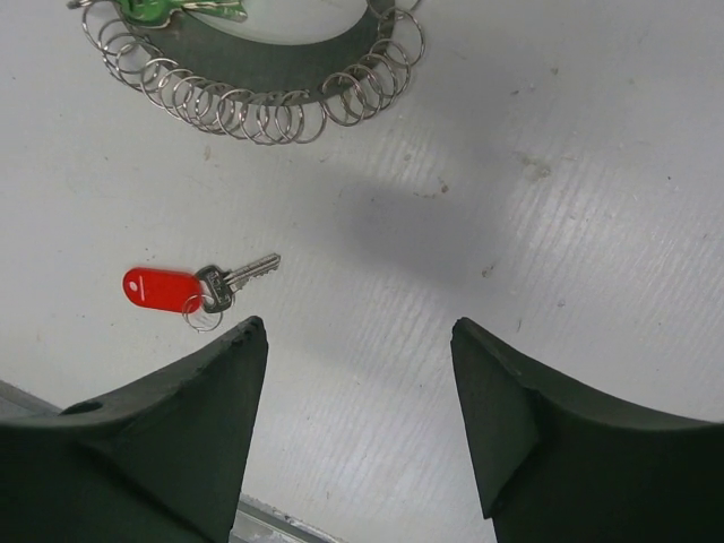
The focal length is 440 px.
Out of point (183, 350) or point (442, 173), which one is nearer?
point (442, 173)

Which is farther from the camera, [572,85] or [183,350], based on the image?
[183,350]

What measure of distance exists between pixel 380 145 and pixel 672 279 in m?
0.139

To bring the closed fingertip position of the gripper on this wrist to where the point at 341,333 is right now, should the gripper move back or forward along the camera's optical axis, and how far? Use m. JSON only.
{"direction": "forward", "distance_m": 0.076}

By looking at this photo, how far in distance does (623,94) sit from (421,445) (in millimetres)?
188

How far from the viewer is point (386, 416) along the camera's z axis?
233 mm

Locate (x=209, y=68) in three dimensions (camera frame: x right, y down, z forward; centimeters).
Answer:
(-7.1, -9.5, 20.2)

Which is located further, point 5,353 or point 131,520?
point 5,353

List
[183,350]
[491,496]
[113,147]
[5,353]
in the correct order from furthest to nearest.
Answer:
[5,353] > [183,350] > [113,147] > [491,496]

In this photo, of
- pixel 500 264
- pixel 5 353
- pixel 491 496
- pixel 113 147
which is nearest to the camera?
pixel 491 496

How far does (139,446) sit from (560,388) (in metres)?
0.076

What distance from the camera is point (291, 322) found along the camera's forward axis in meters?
0.229

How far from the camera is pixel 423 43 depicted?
18.0cm

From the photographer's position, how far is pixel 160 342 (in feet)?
0.819

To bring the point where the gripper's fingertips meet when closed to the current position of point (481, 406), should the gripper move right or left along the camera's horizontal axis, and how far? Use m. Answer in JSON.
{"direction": "right", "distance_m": 0.032}

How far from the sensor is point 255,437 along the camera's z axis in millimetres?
255

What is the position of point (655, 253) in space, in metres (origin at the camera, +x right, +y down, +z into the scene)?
(0.124, -0.009, 0.186)

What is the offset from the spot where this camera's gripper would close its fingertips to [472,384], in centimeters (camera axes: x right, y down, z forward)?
(3.2, 1.3, -2.5)

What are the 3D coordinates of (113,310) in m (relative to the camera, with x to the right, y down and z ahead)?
(-0.143, 0.021, 0.250)

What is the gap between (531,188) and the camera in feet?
0.619

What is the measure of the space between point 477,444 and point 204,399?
72mm

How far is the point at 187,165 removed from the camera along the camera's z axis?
217 mm

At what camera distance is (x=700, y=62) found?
165 millimetres

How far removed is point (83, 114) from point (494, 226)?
0.211 m

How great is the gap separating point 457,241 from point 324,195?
6.6 centimetres

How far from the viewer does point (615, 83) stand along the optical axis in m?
0.172

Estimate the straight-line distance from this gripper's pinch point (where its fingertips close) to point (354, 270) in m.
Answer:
0.068
